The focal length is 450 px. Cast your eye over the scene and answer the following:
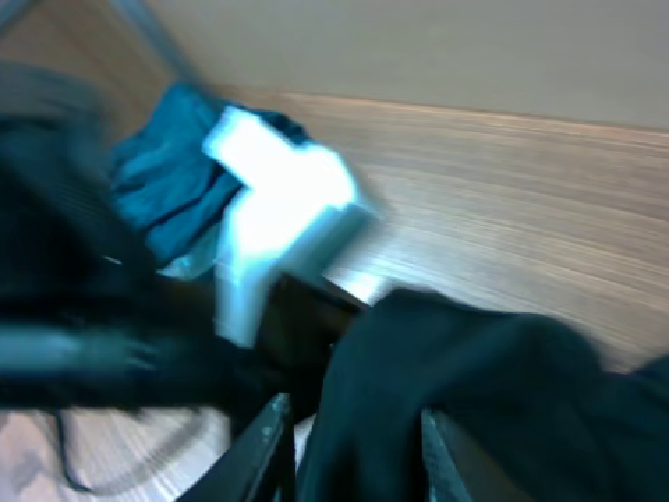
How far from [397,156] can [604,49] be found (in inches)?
9.53

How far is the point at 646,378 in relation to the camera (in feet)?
0.994

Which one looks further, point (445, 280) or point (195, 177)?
point (195, 177)

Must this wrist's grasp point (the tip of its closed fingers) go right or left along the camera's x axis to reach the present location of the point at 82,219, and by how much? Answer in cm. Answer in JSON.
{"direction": "left", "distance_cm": 8.5}

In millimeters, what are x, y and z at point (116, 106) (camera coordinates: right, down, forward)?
(-382, -254, 816)

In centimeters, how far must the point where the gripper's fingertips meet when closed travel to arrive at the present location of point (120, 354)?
10.8

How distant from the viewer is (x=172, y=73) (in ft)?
2.835

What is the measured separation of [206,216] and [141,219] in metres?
0.077

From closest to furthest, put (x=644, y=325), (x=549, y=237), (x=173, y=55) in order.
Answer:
(x=644, y=325)
(x=549, y=237)
(x=173, y=55)

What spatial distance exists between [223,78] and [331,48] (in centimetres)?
32.3

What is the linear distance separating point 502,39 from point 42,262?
423mm

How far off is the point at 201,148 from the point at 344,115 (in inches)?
7.90

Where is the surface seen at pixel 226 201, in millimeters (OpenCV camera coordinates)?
(-115, -53, 495)

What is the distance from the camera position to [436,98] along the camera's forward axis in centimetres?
54.9

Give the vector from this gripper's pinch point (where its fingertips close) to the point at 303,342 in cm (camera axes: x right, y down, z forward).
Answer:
(-1.8, 0.1, 8.6)

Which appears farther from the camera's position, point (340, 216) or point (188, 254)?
point (188, 254)

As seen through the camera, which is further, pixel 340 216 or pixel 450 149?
pixel 450 149

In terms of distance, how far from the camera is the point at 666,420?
281 mm

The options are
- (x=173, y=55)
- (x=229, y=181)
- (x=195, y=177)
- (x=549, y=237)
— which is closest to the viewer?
(x=549, y=237)

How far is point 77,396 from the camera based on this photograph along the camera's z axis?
0.165m

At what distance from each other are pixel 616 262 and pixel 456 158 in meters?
0.206

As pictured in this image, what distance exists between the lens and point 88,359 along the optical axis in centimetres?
16.2

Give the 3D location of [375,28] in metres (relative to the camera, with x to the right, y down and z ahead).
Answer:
(0.047, -0.250, 0.502)

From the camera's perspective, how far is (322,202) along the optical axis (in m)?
0.162

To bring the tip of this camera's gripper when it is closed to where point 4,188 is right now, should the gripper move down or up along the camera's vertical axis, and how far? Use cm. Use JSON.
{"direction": "up", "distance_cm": 5.2}

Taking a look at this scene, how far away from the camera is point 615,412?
29.3 cm

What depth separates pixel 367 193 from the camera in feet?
1.768
